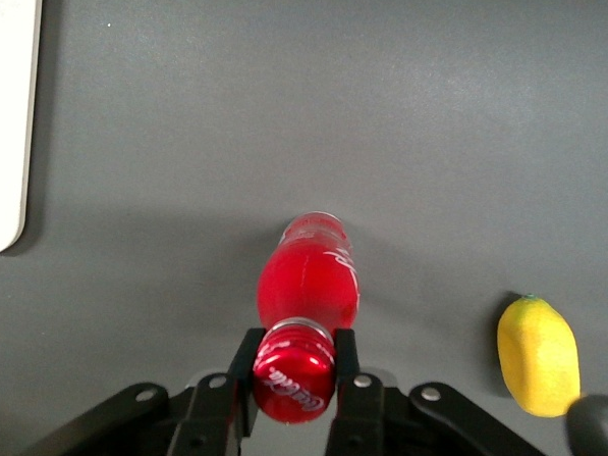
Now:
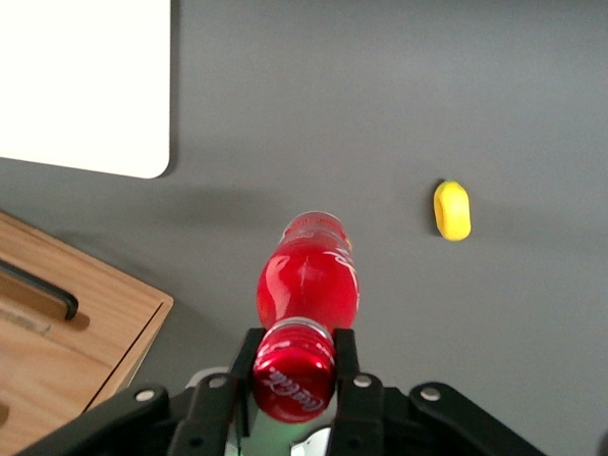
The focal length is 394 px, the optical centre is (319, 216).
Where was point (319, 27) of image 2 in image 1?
[302, 10]
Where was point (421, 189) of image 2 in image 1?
[474, 308]
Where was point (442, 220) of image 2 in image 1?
[519, 374]
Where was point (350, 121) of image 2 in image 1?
[351, 178]
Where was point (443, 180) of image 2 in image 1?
[518, 295]
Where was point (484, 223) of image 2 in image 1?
[589, 379]
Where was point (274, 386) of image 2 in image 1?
moved
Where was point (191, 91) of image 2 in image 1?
[73, 108]
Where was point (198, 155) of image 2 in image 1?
[76, 221]
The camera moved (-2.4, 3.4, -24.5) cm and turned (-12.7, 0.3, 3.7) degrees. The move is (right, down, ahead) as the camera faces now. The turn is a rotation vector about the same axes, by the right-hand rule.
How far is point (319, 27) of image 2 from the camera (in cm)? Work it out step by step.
Same point in image 1: (302, 10)
Lens distortion: small
With the camera's turn undone = (302, 10) rotated by (12.7, -0.3, -3.7) degrees = (278, -116)
Parallax in y = -116 − 27 = -143 px
Pixels from centre = -116 − 216 = -332 px
Depth = (focal length × move down − pixels from centre × move ahead) / parallax = (394 × 3.4 − (-332) × (-24.5)) / (-143) = (1339.6 − 8134) / (-143) = -6794.4 / (-143) = 47.5 cm
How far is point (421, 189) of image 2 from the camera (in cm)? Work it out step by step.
Same point in image 1: (474, 308)
Lens distortion: small
With the camera's turn undone = (474, 308) rotated by (12.7, -0.3, -3.7) degrees = (471, 209)
Parallax in x = 471 − 421 = 50 px
Pixels from centre = 471 − 319 = 152 px
Depth = (focal length × move right − pixels from centre × move ahead) / parallax = (394 × (-2.4) − 152 × (-24.5)) / 50 = (-945.6 − (-3724)) / 50 = 2778.4 / 50 = 55.6 cm
